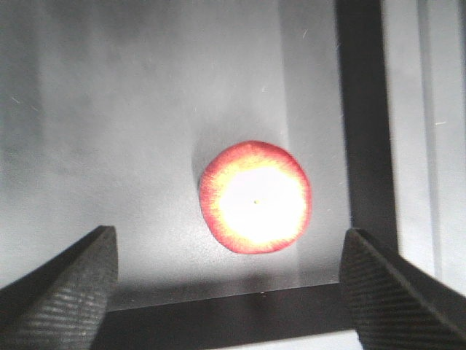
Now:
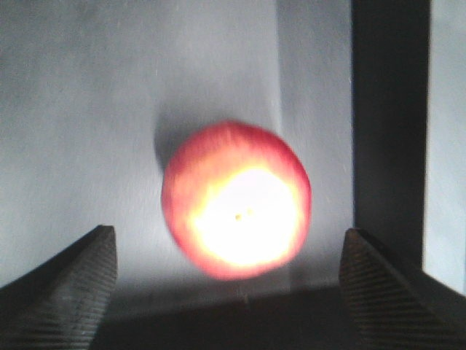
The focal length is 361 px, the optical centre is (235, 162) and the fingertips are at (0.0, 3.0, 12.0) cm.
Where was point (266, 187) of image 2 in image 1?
[276, 181]
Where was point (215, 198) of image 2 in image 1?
[237, 185]
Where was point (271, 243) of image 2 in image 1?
[281, 225]
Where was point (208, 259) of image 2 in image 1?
[233, 236]
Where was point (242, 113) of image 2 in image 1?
[258, 139]
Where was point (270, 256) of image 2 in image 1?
[281, 236]
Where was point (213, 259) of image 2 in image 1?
[237, 236]
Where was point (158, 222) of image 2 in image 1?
[193, 221]
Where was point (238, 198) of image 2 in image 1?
[255, 188]
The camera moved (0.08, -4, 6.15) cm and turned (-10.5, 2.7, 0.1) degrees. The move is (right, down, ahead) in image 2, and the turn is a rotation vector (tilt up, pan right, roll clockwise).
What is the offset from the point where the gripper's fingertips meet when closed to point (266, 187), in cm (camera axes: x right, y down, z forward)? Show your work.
Match in image 1: (276, 181)
Lens distortion: small
With the camera's turn undone = (276, 181) rotated by (10.5, -2.7, -0.1) degrees = (259, 115)
Parallax in y = 115 − 187 = -72 px
Pixels from centre = 115 − 162 = -47 px
Depth = (focal length × move down − pixels from centre × move ahead) / parallax = (361 × (-4) − (-47) × 6.15) / (-72) = (-1444 − (-289.05)) / (-72) = -1154.95 / (-72) = 16.0 cm
Right of the camera = (x − centre x) × depth / focal length = (266 − 235) × 16.0 / 361 = 1.4 cm
Down from the camera = (y − centre y) × depth / focal length = (187 − 162) × 16.0 / 361 = 1.1 cm
Offset = (right, down, depth) − fingertips = (1.4, 1.1, 16.0) − (0.0, 3.0, 12.0) = (1.4, -1.9, 4.0) cm
Between the fingers? no
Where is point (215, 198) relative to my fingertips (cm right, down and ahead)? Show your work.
Match in image 1: (237, 185)
Lens distortion: small
With the camera's turn undone = (237, 185) rotated by (10.5, -2.7, -0.1) degrees = (220, 119)
Parallax in y = 119 − 198 = -79 px
Pixels from centre = 119 − 162 = -43 px
Depth = (focal length × move down − pixels from centre × move ahead) / parallax = (361 × (-4) − (-43) × 6.15) / (-79) = (-1444 − (-264.45)) / (-79) = -1179.55 / (-79) = 14.9 cm
Right of the camera = (x − centre x) × depth / focal length = (215 − 235) × 14.9 / 361 = -0.8 cm
Down from the camera = (y − centre y) × depth / focal length = (198 − 162) × 14.9 / 361 = 1.5 cm
Offset = (right, down, depth) − fingertips = (-0.8, 1.5, 14.9) − (0.0, 3.0, 12.0) = (-0.8, -1.5, 2.9) cm
Between the fingers? no
